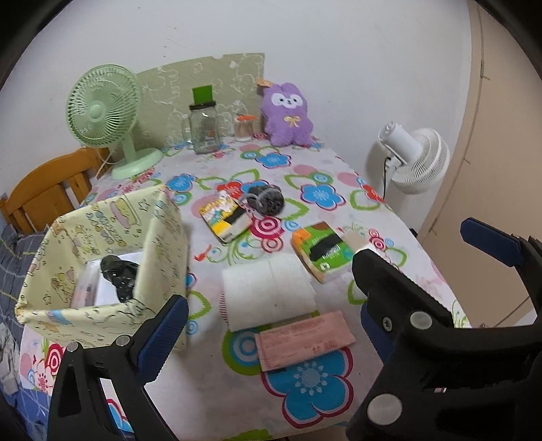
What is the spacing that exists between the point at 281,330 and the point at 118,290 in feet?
0.583

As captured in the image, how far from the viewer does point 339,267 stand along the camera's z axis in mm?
224

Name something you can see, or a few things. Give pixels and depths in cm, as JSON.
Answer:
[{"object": "white pack", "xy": [101, 292], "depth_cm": 20.0}]

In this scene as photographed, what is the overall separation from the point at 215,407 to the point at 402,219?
136.6 centimetres

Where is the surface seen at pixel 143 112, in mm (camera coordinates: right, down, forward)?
(-416, -399, 482)

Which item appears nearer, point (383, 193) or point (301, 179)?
point (301, 179)

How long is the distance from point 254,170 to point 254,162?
4.1 cm

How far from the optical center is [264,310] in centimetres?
19.2

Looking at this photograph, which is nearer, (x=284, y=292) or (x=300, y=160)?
(x=284, y=292)

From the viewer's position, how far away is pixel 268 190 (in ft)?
0.987

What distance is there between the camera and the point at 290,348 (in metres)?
0.172

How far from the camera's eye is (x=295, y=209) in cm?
33.2

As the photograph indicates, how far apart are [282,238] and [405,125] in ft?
2.838

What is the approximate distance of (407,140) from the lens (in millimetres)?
551

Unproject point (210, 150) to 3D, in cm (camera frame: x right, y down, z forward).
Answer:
(-16.9, -23.3, 50.6)

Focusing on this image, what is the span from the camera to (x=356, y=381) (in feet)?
0.491

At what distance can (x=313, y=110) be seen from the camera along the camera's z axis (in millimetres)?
614

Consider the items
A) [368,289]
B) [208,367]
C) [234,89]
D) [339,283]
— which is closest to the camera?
[368,289]
